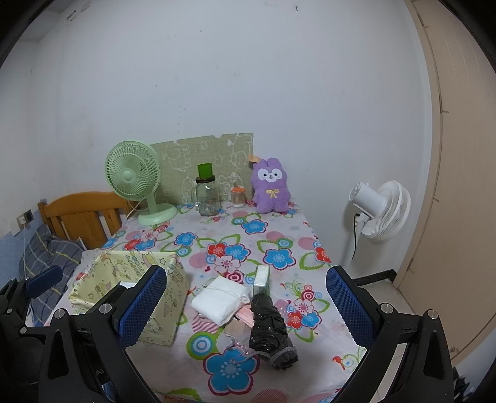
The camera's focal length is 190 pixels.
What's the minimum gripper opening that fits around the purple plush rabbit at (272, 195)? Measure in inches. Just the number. 5.0
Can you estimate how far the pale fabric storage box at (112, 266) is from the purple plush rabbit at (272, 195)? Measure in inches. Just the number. 21.8
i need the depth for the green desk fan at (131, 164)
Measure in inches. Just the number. 20.7
